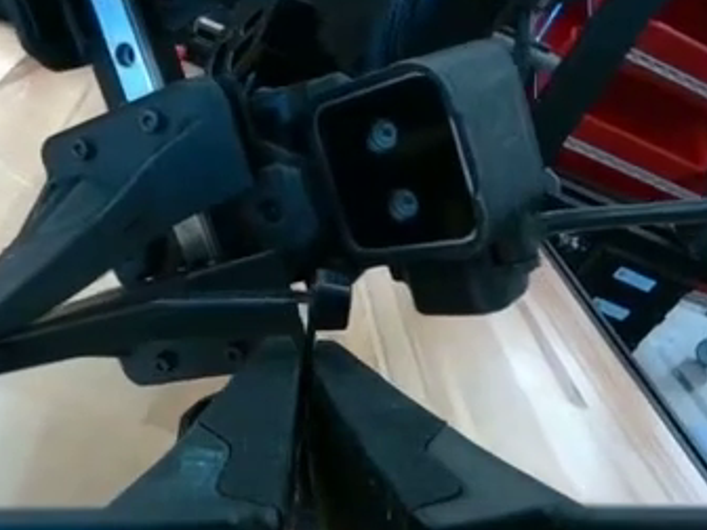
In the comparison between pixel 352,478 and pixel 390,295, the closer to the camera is pixel 352,478.
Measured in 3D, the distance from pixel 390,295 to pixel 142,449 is 208 millimeters.
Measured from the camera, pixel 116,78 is 171 millimeters away.
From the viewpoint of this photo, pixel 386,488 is 65 millimeters away.
